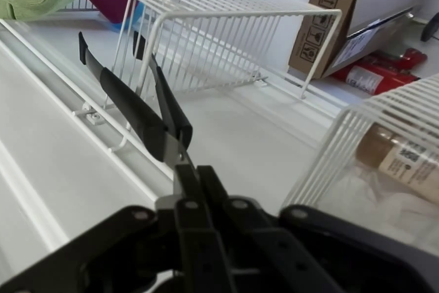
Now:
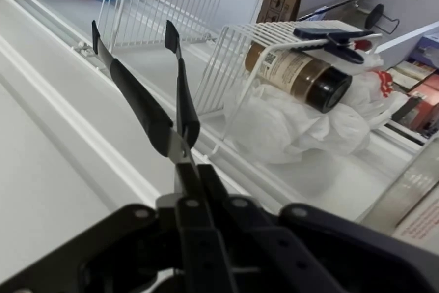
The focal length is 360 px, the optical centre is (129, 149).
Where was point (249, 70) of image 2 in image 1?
[363, 162]
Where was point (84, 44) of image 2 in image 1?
[90, 107]
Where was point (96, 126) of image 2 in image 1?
hidden
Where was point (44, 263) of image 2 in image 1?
on the gripper
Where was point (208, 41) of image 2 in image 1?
[258, 82]
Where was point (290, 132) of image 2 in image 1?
out of view
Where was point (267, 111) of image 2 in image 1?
hidden
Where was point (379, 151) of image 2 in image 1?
out of view
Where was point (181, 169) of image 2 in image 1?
on the gripper
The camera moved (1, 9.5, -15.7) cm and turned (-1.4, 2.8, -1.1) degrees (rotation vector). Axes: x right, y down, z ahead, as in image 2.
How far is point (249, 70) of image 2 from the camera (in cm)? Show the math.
In image 1: (363, 162)
Lens distortion: small
Corrected for the turn = (363, 162) rotated by (1.4, -2.8, 1.1) degrees = (338, 157)
Parallax in x = 338 - 249 = 89 px
Pixels from centre = 338 - 129 = 209 px
Depth = (focal length × move right - pixels from centre × move ahead) / parallax = (360 × 1 - 209 × (-15.7)) / 89 = (360 - (-3281.3)) / 89 = 3641.3 / 89 = 40.9 cm
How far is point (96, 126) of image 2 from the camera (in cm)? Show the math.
In image 1: hidden, so can't triangulate
Depth by eye ≈ 37.6 cm
